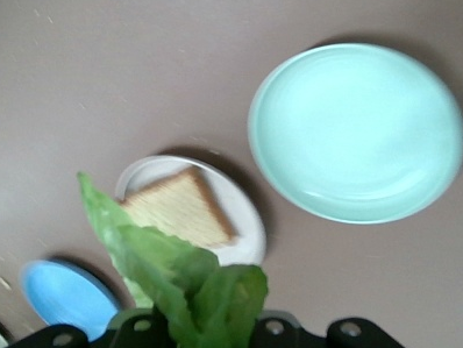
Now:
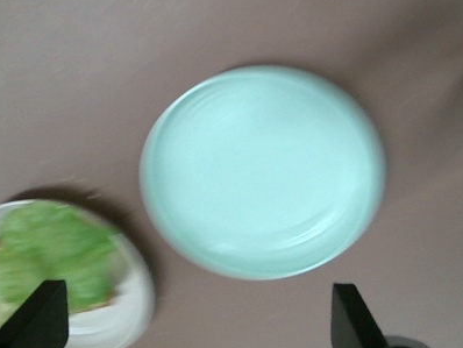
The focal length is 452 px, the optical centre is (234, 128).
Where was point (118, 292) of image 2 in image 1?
[237, 232]
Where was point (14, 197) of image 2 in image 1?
[157, 152]
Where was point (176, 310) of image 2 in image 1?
[285, 247]
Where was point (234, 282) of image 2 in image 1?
[333, 227]
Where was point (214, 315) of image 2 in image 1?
[317, 254]
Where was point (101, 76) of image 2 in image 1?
[214, 55]
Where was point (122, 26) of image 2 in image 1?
[227, 13]
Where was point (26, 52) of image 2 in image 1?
[156, 40]
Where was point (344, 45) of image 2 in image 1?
[424, 17]
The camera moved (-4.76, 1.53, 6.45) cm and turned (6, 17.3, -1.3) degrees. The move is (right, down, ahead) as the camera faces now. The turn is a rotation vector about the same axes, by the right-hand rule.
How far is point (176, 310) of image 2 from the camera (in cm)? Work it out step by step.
Match in image 1: (285, 247)
Lens distortion: small
Corrected for the turn = (285, 247) rotated by (-6, -17.3, 1.3) degrees = (143, 301)
Parallax in x = 143 - 176 = -33 px
Pixels from centre = 143 - 234 = -91 px
Depth = (focal length * move right - pixels from centre * move ahead) / parallax = (452 * (-4.76) - (-91) * 6.45) / (-33) = (-2151.52 - (-586.95)) / (-33) = -1564.57 / (-33) = 47.4 cm
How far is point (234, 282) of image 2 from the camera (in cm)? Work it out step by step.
Match in image 1: (333, 227)
Lens distortion: small
Corrected for the turn = (333, 227) rotated by (-6, -17.3, 1.3) degrees = (193, 277)
Parallax in x = 193 - 234 = -41 px
Pixels from centre = 193 - 234 = -41 px
Depth = (focal length * move right - pixels from centre * move ahead) / parallax = (452 * (-4.76) - (-41) * 6.45) / (-41) = (-2151.52 - (-264.45)) / (-41) = -1887.07 / (-41) = 46.0 cm
